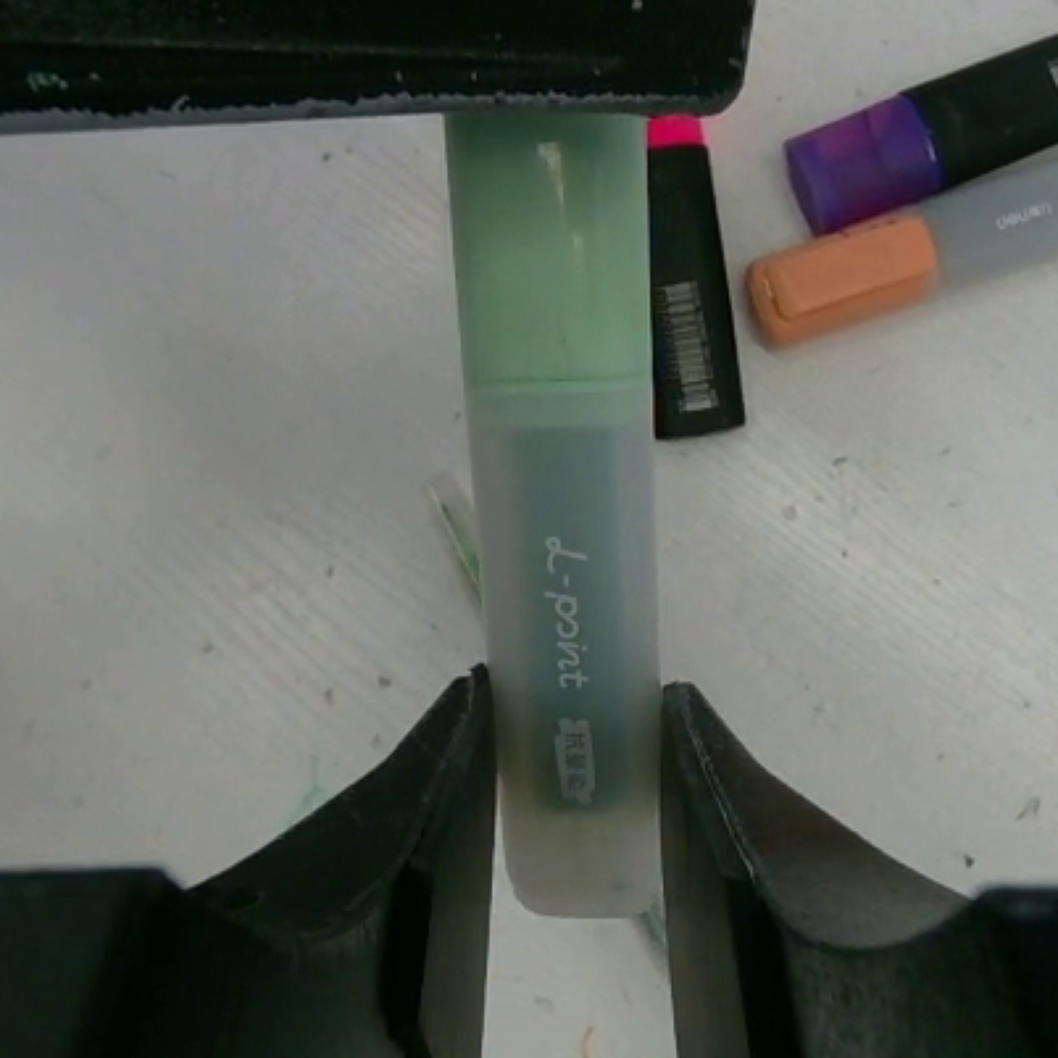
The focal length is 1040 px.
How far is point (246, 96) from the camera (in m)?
0.080
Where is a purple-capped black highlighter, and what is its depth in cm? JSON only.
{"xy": [990, 114], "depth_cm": 25.6}
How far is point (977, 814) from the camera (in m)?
0.265
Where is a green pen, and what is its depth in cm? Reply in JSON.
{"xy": [546, 185], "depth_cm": 11.5}
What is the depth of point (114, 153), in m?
0.289
